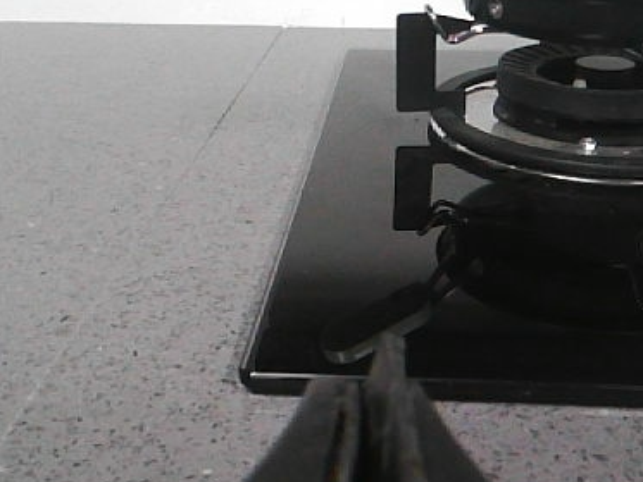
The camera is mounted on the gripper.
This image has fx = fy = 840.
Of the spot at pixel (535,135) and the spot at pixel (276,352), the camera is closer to the spot at pixel (276,352).
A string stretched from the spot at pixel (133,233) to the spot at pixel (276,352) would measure 11.6 centimeters.
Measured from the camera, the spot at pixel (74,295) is 30.6 centimeters away.
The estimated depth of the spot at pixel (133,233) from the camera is 35.3 centimeters.
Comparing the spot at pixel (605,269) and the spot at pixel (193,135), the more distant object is the spot at pixel (193,135).
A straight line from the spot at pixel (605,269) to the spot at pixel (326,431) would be 22.5 centimeters long.
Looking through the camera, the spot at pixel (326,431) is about 10.5 centimeters away.
